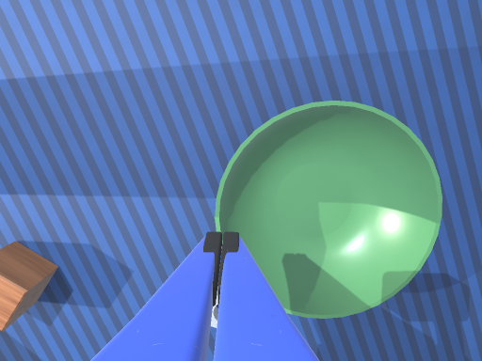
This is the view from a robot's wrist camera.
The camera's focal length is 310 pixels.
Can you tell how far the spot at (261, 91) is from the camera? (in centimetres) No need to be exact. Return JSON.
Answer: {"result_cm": 24}
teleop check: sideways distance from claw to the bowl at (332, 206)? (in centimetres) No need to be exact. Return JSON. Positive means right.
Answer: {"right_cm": 9}
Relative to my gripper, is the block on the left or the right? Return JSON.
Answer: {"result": "left"}
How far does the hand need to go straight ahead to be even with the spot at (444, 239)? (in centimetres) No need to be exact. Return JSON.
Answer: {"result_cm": 11}
